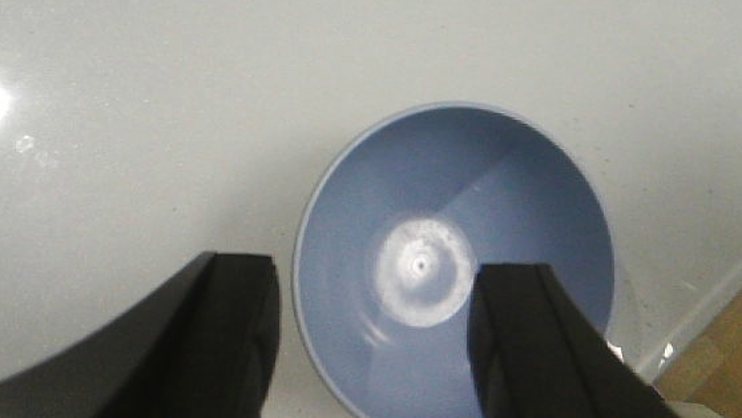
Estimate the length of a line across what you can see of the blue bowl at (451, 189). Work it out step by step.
Real span ≈ 13.2 cm
Edge pixels: (326, 381), (564, 153)
Span in the image = √((564 - 326)² + (381 - 153)²) = 330 px
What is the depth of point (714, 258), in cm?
34.1
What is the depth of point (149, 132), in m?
0.319
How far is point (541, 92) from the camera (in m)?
0.350
